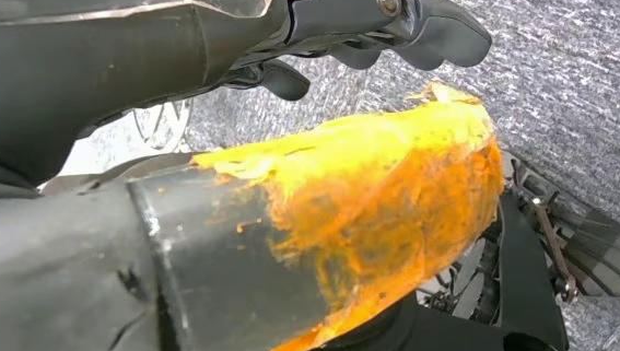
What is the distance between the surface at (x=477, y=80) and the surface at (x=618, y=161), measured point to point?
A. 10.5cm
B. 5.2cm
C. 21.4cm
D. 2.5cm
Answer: C.
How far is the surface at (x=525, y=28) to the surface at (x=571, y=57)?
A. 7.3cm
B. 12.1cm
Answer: A.
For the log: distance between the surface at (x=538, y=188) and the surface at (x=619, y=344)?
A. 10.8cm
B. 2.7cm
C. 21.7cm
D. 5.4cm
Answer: C.
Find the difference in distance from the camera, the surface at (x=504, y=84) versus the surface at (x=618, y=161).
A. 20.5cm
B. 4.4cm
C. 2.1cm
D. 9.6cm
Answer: D.
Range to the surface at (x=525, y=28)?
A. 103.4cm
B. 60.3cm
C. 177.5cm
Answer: B.
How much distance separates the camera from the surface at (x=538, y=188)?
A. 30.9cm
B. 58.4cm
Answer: B.
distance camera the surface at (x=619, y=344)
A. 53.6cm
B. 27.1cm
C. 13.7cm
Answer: A.
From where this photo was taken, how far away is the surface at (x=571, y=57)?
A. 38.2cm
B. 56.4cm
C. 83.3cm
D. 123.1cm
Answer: B.
